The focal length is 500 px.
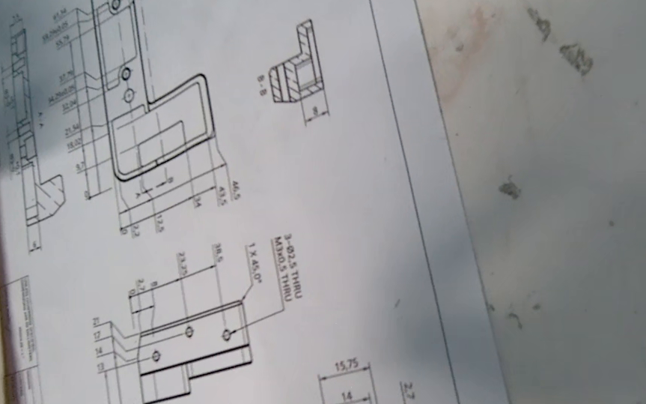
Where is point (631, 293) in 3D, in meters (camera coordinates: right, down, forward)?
(0.067, 0.019, 0.097)

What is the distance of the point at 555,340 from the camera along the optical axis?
0.105 metres

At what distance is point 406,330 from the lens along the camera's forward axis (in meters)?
0.125

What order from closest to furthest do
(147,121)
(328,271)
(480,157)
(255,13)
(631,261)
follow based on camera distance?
(631,261), (480,157), (328,271), (255,13), (147,121)

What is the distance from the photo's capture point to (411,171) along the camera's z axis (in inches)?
5.10

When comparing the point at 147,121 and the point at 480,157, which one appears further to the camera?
the point at 147,121

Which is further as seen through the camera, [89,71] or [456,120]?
[89,71]

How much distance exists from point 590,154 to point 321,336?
0.269ft

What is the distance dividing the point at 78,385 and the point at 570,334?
0.162 meters

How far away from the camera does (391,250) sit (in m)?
0.130

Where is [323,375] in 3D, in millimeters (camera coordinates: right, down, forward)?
(2, 44, 137)

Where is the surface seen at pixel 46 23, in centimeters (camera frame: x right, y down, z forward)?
(-10.0, -6.2, 22.1)

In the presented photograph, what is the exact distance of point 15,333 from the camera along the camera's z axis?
21.0 centimetres

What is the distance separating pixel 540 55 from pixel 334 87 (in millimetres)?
57

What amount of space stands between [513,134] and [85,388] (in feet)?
0.524

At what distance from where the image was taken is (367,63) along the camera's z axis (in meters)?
0.141

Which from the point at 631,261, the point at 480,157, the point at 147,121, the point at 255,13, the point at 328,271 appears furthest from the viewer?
the point at 147,121

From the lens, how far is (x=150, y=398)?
171mm

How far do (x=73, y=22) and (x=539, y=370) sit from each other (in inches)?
7.81

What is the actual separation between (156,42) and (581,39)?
138 millimetres

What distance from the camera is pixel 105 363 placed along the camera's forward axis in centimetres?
18.3

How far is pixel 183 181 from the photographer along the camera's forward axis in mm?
173

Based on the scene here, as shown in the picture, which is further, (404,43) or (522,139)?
(404,43)
